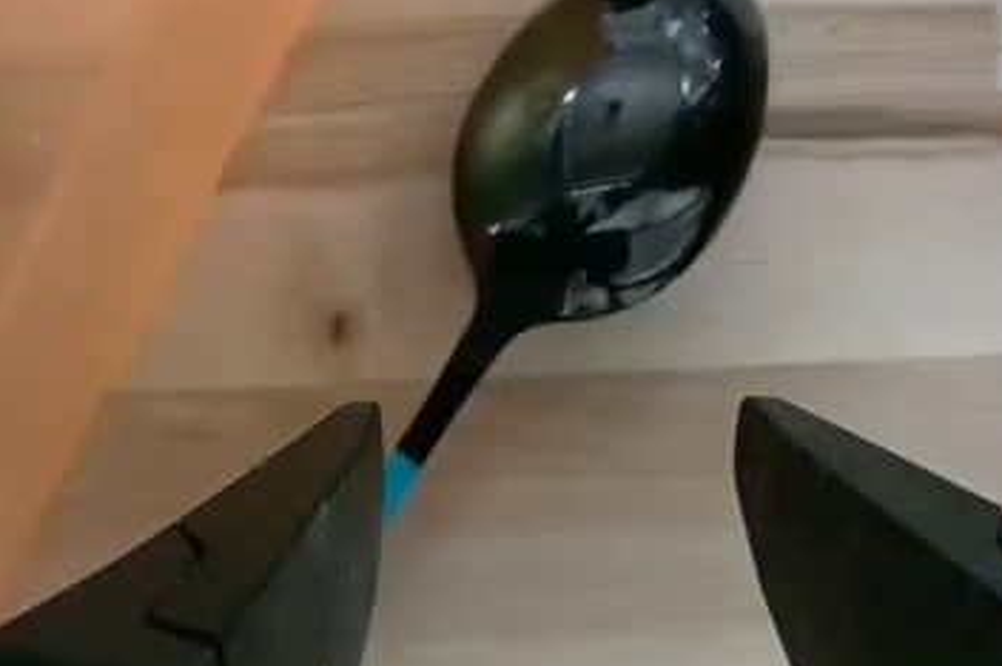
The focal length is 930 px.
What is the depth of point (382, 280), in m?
0.151
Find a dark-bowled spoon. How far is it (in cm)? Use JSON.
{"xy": [596, 115], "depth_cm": 13.4}
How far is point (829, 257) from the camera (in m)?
0.154
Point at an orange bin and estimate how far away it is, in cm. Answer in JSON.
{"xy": [12, 129], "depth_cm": 14.9}
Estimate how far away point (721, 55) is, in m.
0.137
